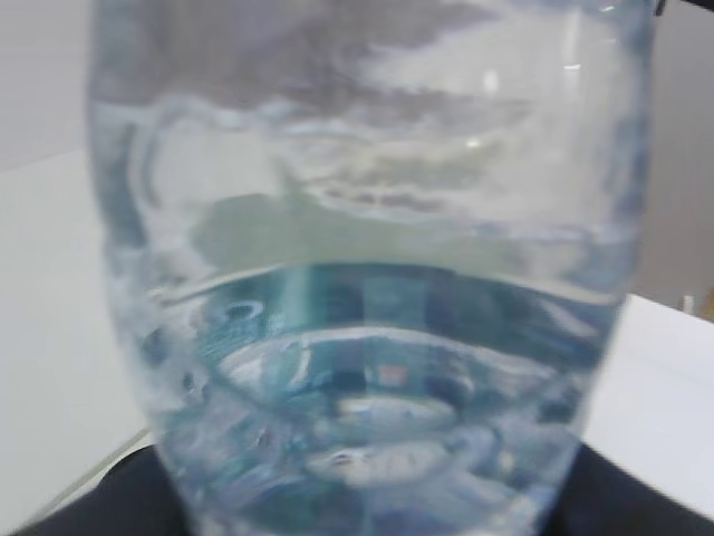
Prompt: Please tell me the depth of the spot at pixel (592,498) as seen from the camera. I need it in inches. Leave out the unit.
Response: 2.7

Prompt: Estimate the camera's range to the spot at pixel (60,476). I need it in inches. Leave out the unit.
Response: 18.5

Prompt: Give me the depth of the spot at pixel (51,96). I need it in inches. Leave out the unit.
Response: 37.0

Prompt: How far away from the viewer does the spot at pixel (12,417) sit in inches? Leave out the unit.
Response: 20.4

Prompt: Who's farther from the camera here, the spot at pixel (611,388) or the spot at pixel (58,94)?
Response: spot at pixel (58,94)

